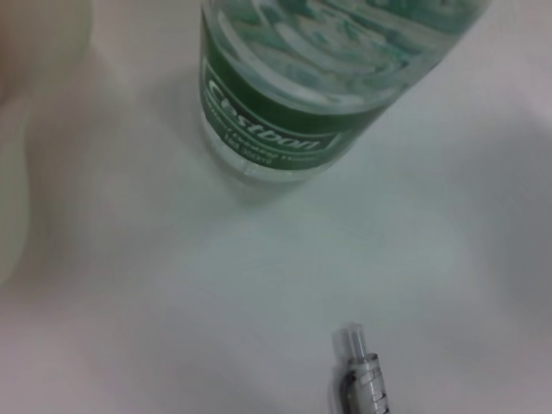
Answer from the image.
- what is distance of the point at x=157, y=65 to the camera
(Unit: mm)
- Looks like 206 mm.
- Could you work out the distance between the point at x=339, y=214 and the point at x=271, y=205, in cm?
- Estimated: 2.7 cm.
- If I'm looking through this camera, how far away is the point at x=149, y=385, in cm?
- Looks like 18.5 cm.
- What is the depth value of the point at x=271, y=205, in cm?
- It's 20.2 cm away.
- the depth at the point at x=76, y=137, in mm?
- Around 196 mm.
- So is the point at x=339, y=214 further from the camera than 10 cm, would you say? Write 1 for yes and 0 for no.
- 1
